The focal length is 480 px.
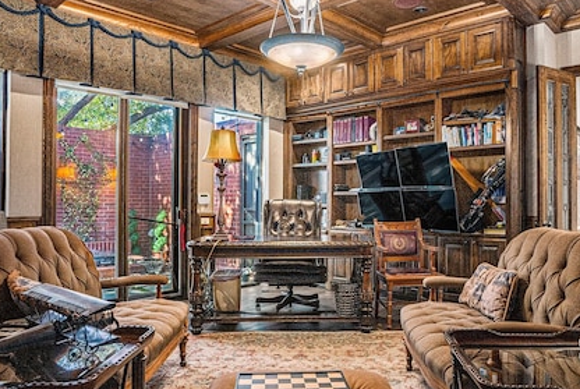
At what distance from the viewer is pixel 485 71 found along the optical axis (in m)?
4.71

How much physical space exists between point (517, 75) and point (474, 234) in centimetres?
163

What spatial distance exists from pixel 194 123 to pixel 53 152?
5.24 ft

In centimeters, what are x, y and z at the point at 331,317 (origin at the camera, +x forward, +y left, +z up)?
(434, -38, -110)

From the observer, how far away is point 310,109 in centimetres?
652

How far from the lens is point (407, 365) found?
3267 millimetres

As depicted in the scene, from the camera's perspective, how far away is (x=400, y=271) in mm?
4503

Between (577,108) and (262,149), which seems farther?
(262,149)

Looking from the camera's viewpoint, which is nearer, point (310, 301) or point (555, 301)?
point (555, 301)

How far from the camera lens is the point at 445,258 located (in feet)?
16.8

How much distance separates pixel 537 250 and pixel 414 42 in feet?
10.7

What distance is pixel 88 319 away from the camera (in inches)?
79.6

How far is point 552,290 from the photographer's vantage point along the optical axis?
2.46 metres

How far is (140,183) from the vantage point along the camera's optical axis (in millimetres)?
5670

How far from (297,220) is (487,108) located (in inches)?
96.5

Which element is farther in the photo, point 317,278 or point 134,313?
point 317,278

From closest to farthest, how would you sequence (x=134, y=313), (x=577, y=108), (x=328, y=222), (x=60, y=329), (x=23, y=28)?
(x=60, y=329)
(x=134, y=313)
(x=23, y=28)
(x=577, y=108)
(x=328, y=222)

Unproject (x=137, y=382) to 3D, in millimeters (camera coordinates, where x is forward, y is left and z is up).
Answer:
(2097, 637, -791)

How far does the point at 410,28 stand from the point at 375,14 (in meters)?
0.55

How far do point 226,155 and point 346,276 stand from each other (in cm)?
240

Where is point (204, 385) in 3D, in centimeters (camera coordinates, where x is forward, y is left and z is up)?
(310, 53, -120)

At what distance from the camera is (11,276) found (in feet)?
8.49

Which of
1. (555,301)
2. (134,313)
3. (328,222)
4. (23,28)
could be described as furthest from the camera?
(328,222)
